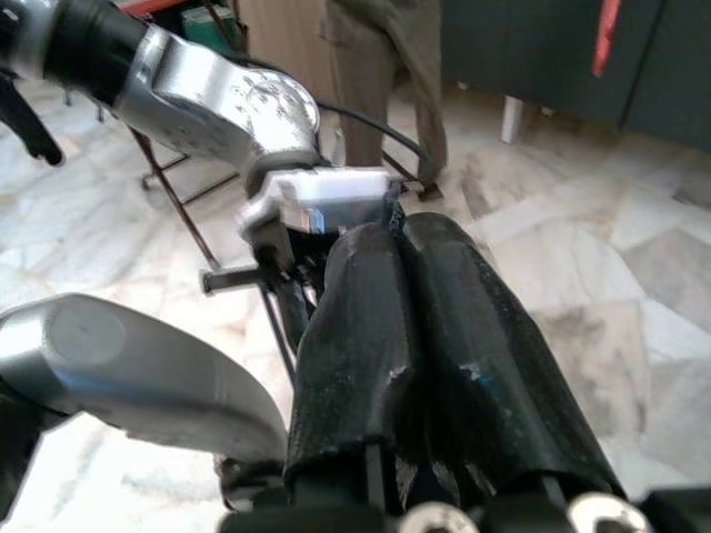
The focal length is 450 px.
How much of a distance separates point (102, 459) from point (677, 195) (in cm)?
147.1

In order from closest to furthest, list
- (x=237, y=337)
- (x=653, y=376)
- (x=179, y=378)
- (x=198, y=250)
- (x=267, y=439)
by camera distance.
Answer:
(x=179, y=378), (x=267, y=439), (x=653, y=376), (x=237, y=337), (x=198, y=250)

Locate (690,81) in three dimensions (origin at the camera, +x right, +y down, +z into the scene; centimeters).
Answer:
(69.2, -37.4, 93.3)

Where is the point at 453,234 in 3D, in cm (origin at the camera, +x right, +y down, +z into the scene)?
(1.7, -0.5, 8.0)

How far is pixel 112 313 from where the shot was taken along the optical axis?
352 millimetres

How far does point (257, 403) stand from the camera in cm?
44.3

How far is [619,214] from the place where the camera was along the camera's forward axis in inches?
44.56

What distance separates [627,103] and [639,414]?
69.5 cm

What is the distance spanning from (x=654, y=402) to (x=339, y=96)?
857 mm

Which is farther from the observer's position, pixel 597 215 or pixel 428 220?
pixel 597 215

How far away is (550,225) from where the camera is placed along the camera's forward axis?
3.767 feet

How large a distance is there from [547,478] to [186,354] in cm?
36.9

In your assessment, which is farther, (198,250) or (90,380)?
(198,250)

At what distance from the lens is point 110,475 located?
88.6cm

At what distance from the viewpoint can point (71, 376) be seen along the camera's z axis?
0.315 m

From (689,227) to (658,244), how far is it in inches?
3.86

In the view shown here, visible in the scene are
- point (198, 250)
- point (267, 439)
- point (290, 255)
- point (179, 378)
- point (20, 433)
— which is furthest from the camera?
point (198, 250)

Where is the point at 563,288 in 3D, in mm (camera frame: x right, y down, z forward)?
(471, 61, 1022)

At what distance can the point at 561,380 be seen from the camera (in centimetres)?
7.3

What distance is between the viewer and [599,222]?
1.126 m

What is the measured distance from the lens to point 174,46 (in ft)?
0.904

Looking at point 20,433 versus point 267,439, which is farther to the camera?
point 267,439
